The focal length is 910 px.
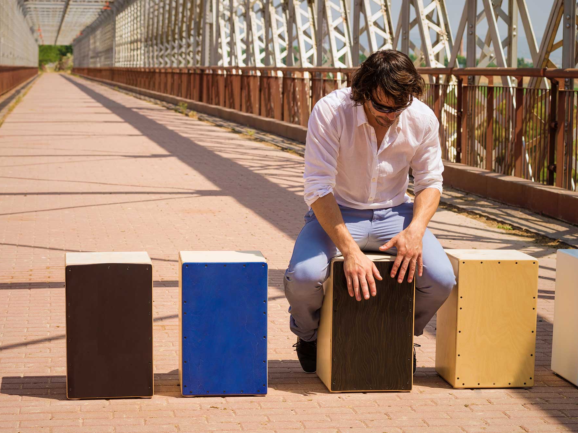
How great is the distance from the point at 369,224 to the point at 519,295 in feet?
2.44

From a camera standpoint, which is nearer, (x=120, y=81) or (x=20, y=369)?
(x=20, y=369)

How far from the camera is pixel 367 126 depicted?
13.4 feet

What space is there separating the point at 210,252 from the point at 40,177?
8604mm

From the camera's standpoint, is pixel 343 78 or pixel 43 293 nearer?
pixel 43 293

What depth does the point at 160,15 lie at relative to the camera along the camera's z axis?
164 feet

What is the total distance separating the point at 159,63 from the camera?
46.6 metres

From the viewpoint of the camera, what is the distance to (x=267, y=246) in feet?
24.6

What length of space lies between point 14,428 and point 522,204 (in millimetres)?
7004

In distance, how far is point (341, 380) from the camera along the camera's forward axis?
406 cm

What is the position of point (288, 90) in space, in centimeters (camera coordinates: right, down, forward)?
(0, -277, 2008)

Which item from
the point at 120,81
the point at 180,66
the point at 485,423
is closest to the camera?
the point at 485,423

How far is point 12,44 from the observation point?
59982 mm

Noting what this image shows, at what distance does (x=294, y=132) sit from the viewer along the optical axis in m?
18.6

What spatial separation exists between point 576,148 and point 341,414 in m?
5.89

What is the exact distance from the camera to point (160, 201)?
33.0 feet

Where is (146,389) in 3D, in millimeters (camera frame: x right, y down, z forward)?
(-620, 753, 3944)

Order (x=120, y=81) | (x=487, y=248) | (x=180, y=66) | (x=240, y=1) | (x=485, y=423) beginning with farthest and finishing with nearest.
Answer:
(x=120, y=81), (x=180, y=66), (x=240, y=1), (x=487, y=248), (x=485, y=423)

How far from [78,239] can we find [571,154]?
4.79 metres

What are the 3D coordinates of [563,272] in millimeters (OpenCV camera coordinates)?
(1281, 260, 4262)

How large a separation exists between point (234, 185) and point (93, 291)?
7.80 m

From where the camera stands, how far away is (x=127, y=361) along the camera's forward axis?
393 cm

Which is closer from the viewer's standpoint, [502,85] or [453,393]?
[453,393]
